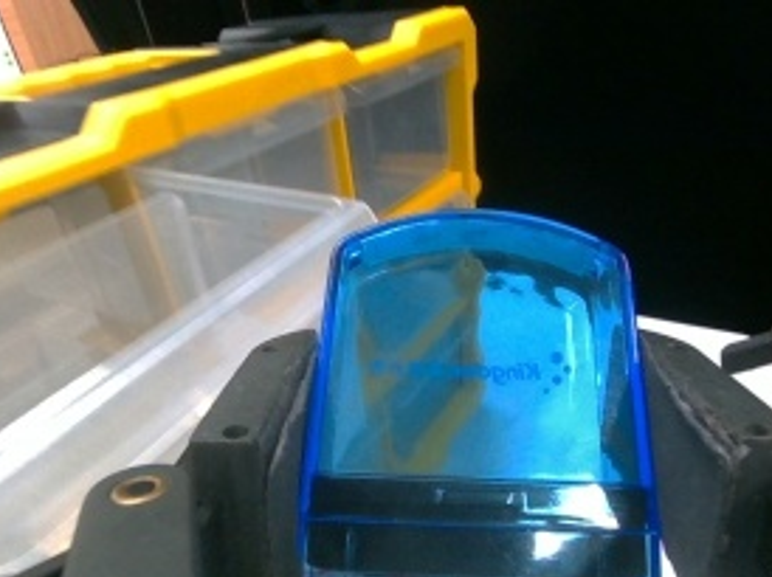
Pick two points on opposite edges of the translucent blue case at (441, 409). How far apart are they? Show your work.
Real size ≈ 4.6 cm
Opposite edges: (311, 409), (643, 409)
Size in the image = 643 - 311 = 332 px
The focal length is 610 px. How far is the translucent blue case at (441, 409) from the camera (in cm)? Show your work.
Depth = focal length · real size / size in the image = 610 · 4.6 / 332 = 8.5 cm
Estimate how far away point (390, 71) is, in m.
0.317
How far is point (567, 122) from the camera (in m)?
0.819
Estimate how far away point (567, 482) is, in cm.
8.1
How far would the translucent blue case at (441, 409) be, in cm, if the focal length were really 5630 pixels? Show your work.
Depth = focal length · real size / size in the image = 5630 · 4.6 / 332 = 78.0 cm
